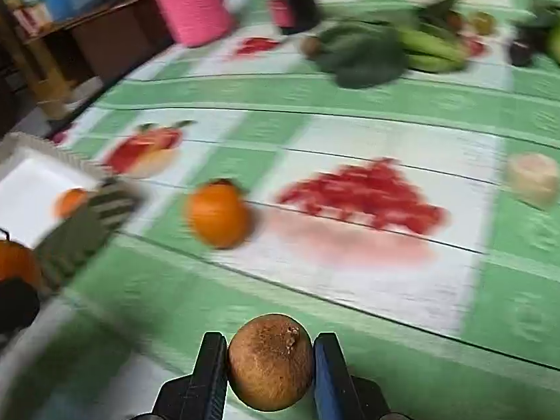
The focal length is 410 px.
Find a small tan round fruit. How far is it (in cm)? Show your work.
Location: (271, 353)
Edge pixels: (271, 314), (271, 411)
Size in pixels = 411 - 314 = 97 px
Actual size ~ 2.8 cm
Depth = focal length * actual size / size in pixels = 410 * 2.8 / 97 = 11.8 cm
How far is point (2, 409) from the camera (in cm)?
19.0
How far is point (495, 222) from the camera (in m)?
0.182
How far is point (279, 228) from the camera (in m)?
0.224
